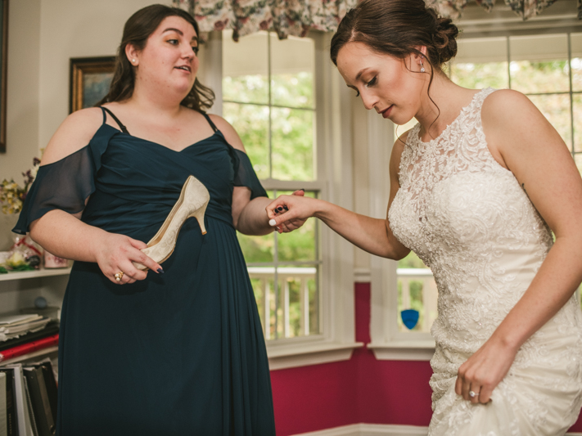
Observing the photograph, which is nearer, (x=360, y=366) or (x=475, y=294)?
(x=475, y=294)

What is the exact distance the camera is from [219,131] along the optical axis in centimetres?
150

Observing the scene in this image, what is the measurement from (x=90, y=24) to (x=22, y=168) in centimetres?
92

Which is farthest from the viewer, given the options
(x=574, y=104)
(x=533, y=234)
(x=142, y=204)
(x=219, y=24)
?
(x=574, y=104)

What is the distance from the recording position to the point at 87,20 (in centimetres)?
260

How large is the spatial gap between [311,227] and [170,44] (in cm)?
174

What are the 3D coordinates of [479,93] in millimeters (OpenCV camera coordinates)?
(496, -328, 1180)

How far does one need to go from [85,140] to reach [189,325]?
1.94ft

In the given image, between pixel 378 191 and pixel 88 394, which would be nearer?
pixel 88 394

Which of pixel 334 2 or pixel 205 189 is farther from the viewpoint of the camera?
pixel 334 2

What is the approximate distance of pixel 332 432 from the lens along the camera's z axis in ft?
8.90

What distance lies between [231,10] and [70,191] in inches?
60.1

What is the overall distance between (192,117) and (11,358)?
1.23m

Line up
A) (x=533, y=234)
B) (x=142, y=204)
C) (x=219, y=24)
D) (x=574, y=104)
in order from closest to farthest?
(x=533, y=234)
(x=142, y=204)
(x=219, y=24)
(x=574, y=104)

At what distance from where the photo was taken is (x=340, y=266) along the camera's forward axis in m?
2.79

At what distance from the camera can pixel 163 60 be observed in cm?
138

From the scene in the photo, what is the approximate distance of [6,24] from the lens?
89.8 inches

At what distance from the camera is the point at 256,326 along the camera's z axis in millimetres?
1364

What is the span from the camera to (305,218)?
1538 mm

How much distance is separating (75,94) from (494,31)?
8.27 ft

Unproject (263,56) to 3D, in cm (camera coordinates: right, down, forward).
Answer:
(-17, -100, 280)

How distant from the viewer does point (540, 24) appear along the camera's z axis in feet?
8.98

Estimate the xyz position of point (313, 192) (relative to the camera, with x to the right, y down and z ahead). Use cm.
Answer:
(14, -16, 289)
